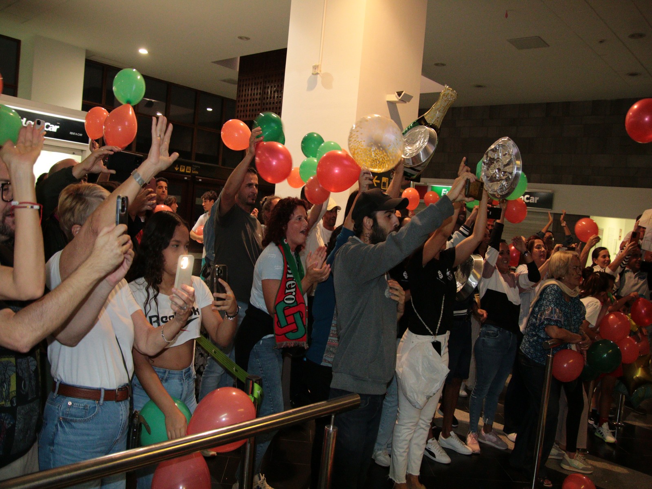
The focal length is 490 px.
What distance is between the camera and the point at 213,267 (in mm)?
2080

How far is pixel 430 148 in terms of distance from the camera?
3.17 metres

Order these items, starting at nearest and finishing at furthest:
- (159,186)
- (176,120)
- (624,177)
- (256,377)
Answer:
(256,377), (159,186), (624,177), (176,120)

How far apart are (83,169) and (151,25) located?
641 cm

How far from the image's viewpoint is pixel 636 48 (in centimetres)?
683

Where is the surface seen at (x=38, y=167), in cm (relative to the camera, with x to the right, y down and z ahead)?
(-501, -134, 851)

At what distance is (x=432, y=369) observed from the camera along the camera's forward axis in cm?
279

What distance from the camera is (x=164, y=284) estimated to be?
2.09 meters

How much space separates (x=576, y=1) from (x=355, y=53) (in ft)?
10.0

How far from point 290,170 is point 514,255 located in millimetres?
2605

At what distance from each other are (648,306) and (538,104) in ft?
22.8

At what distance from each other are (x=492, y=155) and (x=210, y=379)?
2100 mm

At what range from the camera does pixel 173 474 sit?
67.8 inches

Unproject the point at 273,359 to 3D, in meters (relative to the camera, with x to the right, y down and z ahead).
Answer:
(-0.29, 0.63, 2.70)

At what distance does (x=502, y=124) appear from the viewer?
1066cm

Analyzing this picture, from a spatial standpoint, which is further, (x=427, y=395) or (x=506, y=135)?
(x=506, y=135)

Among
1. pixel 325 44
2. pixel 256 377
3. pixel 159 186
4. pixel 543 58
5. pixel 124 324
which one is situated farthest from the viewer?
pixel 543 58

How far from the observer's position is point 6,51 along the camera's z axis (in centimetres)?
900

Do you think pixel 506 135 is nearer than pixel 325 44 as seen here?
No

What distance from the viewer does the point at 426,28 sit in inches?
272

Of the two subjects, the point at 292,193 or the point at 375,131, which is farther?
the point at 292,193

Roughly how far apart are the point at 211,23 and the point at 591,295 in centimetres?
653

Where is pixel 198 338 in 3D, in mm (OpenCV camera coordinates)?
(-567, 417, 2168)
